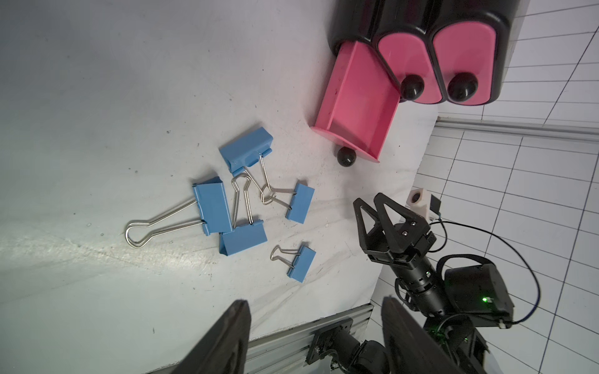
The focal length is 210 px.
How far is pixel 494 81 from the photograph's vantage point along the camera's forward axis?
0.791ft

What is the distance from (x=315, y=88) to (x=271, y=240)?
8.10 inches

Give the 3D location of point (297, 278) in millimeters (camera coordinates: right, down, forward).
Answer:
(-17, 144, 356)

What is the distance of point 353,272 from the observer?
0.597 m

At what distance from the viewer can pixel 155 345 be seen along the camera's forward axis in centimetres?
20.9

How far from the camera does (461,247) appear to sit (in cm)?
72.2

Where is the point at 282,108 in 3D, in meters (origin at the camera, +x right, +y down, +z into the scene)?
(-0.030, -0.089, 0.251)

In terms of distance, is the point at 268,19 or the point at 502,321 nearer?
the point at 268,19

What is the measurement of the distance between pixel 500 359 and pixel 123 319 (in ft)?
2.949

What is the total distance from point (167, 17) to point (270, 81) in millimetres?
99

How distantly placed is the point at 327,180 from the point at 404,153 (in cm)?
41.0

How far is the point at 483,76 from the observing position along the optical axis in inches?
9.44

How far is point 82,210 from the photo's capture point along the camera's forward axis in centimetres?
14.4

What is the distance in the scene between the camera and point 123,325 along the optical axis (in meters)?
0.182

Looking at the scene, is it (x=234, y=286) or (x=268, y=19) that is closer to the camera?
(x=268, y=19)

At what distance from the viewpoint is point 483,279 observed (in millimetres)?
276

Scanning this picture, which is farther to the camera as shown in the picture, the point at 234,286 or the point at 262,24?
the point at 234,286
